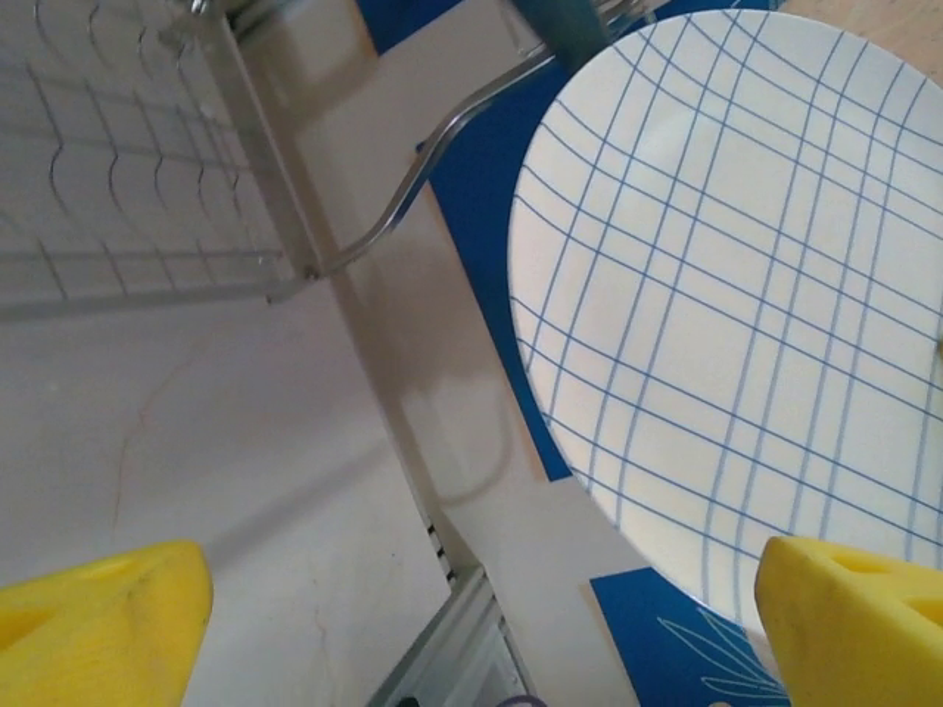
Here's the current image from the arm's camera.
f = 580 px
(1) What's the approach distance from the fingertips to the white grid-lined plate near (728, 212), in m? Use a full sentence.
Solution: The approach-axis offset between the TCP and the white grid-lined plate near (728, 212) is 0.162 meters.
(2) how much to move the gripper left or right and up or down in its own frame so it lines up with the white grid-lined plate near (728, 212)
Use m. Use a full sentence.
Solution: The sideways and vertical offset from the gripper's axis to the white grid-lined plate near (728, 212) is 0.099 meters to the right and 0.023 meters up.
